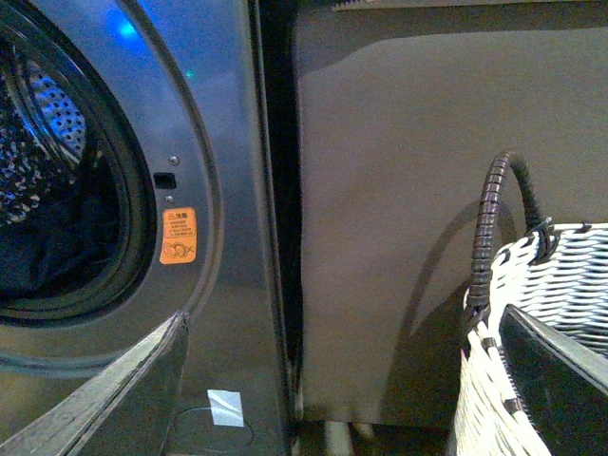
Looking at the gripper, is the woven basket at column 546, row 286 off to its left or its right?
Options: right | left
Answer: right
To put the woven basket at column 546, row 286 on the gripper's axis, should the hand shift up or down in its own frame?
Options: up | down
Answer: down
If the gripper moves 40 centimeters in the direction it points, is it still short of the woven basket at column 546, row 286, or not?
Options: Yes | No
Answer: No
